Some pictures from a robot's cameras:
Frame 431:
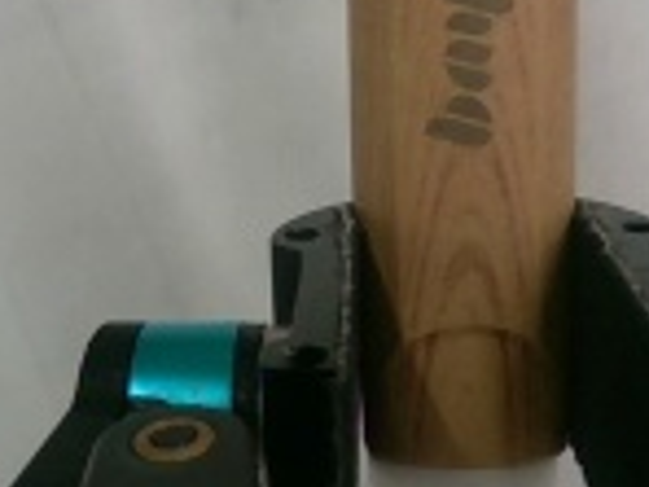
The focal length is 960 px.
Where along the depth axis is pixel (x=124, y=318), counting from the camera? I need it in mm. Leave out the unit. 156
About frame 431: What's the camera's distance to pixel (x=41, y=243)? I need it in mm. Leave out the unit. 161
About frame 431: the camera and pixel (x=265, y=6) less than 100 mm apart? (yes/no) No.
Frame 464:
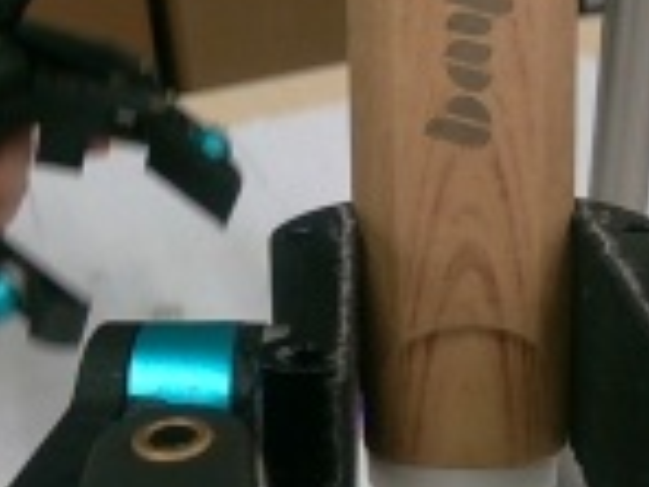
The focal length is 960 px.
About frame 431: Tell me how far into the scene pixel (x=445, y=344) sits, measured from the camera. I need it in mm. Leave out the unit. 97
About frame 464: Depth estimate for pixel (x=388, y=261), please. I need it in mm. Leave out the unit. 98
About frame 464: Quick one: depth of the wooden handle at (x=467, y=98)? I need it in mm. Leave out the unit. 95
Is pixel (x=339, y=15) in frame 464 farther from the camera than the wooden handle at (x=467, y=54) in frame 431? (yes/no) Yes.
